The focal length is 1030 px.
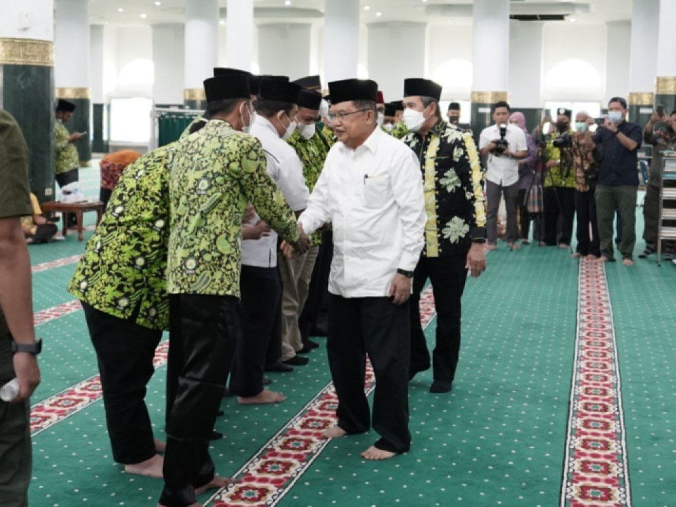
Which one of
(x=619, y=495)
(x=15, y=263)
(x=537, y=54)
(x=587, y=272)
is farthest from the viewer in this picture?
(x=537, y=54)

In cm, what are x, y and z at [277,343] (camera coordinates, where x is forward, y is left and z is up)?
(517, 30, -45)

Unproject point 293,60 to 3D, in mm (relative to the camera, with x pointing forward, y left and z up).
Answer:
(26064, 1139, 4884)

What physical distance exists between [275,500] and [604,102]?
25120 mm

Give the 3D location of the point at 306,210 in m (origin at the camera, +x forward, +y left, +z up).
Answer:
(3.94, 0.12, 0.16)

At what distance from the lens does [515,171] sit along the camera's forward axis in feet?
33.2

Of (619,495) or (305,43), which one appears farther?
(305,43)

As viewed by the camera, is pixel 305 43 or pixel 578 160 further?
pixel 305 43

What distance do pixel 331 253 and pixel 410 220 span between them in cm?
253

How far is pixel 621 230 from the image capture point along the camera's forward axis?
10.4 metres

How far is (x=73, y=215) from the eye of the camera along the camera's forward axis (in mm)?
11848

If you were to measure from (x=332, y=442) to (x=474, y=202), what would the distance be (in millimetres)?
1308

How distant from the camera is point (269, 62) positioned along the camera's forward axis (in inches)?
1031

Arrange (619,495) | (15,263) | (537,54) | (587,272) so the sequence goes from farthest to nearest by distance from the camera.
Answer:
(537,54) > (587,272) > (619,495) > (15,263)

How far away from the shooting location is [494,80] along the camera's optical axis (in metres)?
18.7

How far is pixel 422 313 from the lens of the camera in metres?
6.92

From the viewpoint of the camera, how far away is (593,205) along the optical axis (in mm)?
9660

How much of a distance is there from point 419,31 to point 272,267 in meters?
22.4

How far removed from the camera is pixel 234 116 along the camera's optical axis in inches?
131

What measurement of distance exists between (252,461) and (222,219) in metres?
1.09

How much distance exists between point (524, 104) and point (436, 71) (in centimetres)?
403

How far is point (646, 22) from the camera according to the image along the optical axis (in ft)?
66.0
